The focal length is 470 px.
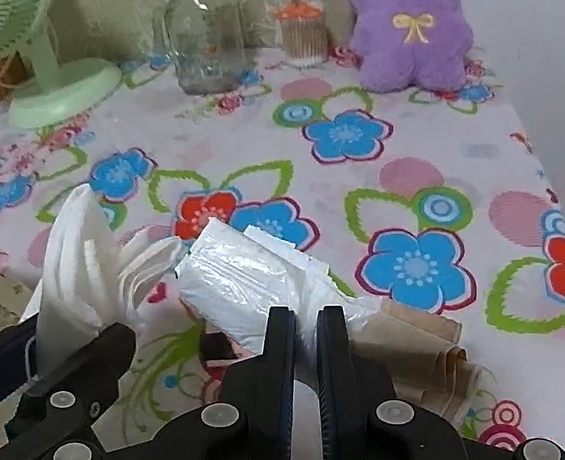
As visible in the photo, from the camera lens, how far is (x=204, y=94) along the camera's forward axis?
523 mm

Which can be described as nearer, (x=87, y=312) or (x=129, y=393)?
(x=87, y=312)

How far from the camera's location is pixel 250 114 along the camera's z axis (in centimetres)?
47.7

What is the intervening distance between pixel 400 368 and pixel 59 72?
1.987 feet

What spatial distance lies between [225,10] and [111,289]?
0.414m

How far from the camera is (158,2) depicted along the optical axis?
589mm

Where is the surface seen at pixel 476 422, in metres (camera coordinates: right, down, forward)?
(0.102, 0.104, 0.221)

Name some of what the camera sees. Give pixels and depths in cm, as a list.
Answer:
- white plastic-wrapped pack (246, 283): 13.1 cm

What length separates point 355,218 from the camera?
34.6 centimetres

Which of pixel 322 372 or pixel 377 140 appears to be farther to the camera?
pixel 377 140

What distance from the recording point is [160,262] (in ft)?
0.535

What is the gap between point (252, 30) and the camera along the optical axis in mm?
605

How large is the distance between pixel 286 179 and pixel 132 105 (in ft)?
0.838

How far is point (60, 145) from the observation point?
0.487 m

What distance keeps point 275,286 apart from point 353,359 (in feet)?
0.126

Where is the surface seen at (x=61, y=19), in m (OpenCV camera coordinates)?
(-0.345, -0.318, 0.615)

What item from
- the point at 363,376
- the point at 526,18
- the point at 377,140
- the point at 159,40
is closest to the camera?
the point at 363,376

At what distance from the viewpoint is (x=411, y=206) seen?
0.348 m
